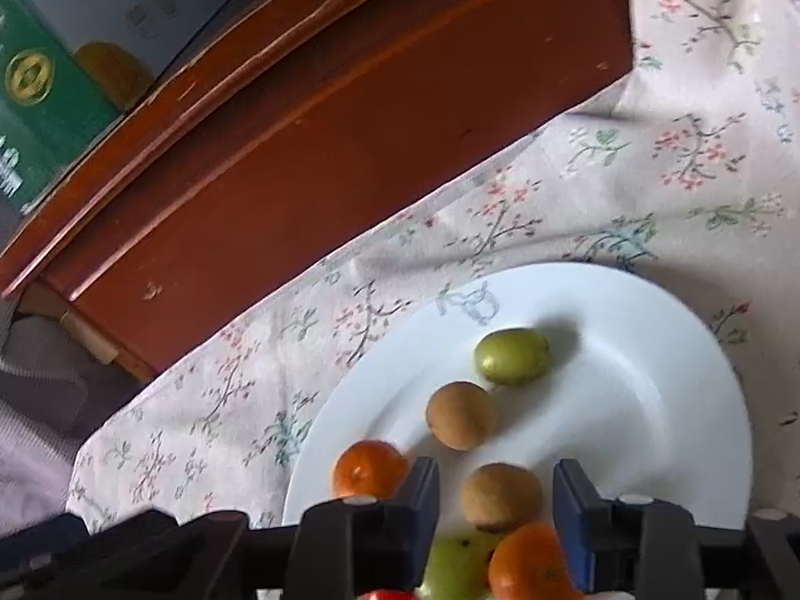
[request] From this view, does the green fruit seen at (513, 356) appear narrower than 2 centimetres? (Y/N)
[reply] N
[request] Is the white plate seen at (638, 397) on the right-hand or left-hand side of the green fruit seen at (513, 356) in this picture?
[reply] right
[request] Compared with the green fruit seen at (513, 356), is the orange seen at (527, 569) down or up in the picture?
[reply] down
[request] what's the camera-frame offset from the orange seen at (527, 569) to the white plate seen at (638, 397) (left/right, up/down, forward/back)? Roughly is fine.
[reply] right by 4 centimetres, up by 5 centimetres and forward by 5 centimetres
